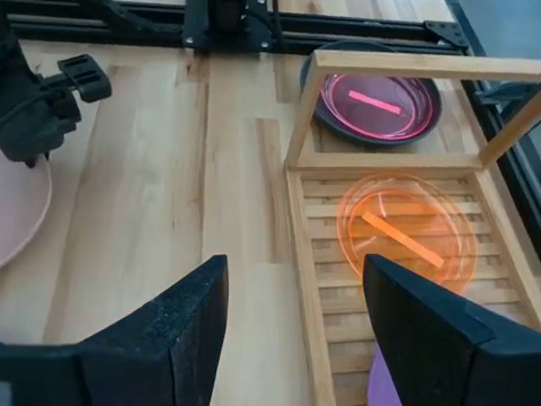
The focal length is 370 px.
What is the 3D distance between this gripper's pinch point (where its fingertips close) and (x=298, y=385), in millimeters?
266

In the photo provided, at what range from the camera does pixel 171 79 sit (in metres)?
0.504

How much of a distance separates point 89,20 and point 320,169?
1.345 feet

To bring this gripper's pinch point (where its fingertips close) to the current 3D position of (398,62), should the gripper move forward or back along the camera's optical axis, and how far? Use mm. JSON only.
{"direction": "forward", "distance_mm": 201}

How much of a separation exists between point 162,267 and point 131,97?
0.243 metres

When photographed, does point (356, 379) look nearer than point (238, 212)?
Yes

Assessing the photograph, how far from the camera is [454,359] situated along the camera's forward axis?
0.215ft

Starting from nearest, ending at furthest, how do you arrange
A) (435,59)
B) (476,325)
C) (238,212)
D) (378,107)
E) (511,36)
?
(476,325) → (435,59) → (238,212) → (378,107) → (511,36)

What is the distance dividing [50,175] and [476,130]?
0.559m

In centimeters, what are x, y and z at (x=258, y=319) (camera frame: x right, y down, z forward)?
(-1.2, 11.3, 35.6)

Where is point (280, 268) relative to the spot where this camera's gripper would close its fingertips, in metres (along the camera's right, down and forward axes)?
(0.001, 0.050, 0.275)

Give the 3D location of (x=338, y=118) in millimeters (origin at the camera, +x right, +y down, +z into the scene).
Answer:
(88, -109, 478)

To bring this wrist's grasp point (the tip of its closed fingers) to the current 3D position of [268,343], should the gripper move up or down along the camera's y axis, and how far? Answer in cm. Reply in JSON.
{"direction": "down", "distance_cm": 11.4}

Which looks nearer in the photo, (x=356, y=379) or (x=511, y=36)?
(x=356, y=379)

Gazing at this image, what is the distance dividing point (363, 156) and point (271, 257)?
0.552ft

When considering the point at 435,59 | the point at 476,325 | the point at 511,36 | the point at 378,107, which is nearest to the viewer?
the point at 476,325

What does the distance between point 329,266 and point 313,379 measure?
112 mm

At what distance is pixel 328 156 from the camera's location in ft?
1.435

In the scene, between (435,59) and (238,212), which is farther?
(238,212)

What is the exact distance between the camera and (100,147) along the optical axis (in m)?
0.435

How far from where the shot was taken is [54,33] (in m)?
0.510

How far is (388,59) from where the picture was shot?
1.021 feet

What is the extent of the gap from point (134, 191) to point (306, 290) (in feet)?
0.714

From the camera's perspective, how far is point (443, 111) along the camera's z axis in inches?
21.26

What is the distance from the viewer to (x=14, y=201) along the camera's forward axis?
38.7 cm

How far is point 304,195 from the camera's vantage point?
1.404 feet

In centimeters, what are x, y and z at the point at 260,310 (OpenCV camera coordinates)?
(-1.0, 10.6, 36.1)
